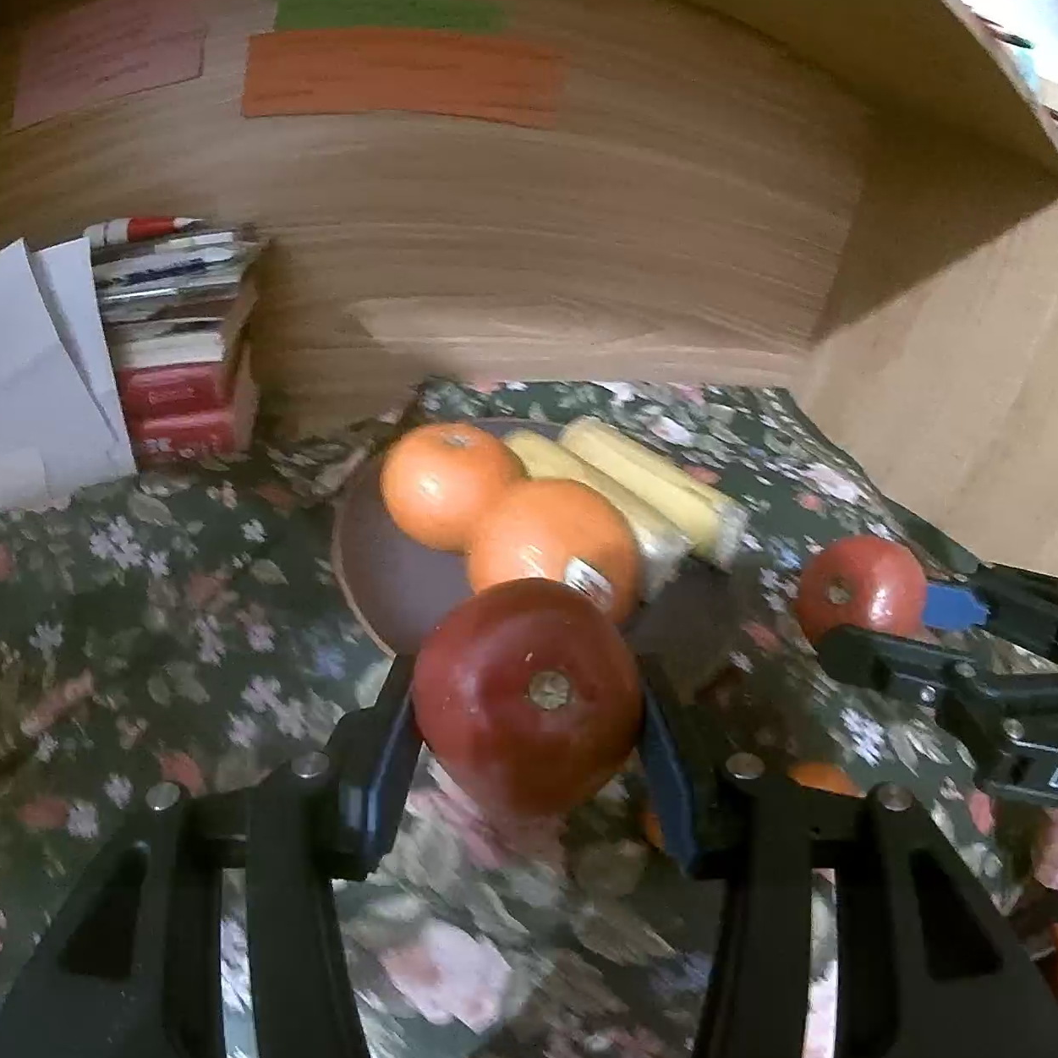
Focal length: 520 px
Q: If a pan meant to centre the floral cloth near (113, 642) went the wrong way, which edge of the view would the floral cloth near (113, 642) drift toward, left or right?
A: left
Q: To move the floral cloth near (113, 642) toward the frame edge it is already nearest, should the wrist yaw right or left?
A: right
